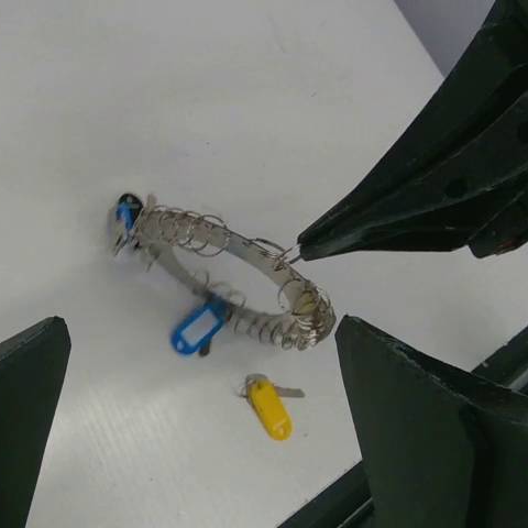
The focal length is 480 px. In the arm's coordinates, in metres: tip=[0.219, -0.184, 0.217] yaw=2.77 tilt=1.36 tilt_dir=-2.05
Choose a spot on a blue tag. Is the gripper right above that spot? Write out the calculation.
Blue tag: at (205, 321)
Spot straight below the gripper: (77, 421)
Gap right in the picture ~ 0.088 m
Gap up in the picture ~ 0.080 m
Picture right, in the arm's axes = (cos(yaw), sin(yaw)) = (cos(2.77), sin(2.77)) = (-0.932, 0.363)
Picture up, in the arm's axes = (-sin(yaw), cos(yaw)) = (-0.363, -0.932)
Move = gap right * picture right + gap up * picture up = 0.088 * (-0.932, 0.363) + 0.080 * (-0.363, -0.932) = (-0.111, -0.043) m
Goal = tip + move = (0.219, -0.184) + (-0.111, -0.043) = (0.108, -0.227) m
Length of the move = sqrt((-0.111)**2 + (-0.043)**2) = 0.119 m
Lined up (within 0.02 m)? 0.119 >= 0.02, so no
